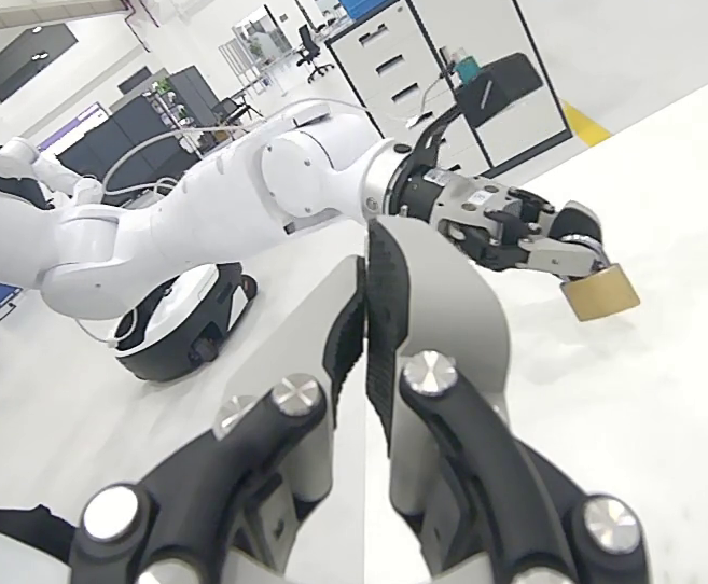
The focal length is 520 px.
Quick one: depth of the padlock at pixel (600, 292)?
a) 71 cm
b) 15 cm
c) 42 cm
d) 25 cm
c
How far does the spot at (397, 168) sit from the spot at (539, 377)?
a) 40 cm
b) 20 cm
b
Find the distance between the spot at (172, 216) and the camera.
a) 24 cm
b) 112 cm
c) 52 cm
c
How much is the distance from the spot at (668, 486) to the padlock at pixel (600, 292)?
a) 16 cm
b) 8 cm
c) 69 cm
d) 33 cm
a
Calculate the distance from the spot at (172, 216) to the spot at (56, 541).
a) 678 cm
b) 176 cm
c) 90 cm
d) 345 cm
c
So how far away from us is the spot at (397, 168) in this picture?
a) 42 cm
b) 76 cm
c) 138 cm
a
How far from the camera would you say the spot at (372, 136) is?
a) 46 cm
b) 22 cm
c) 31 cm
a
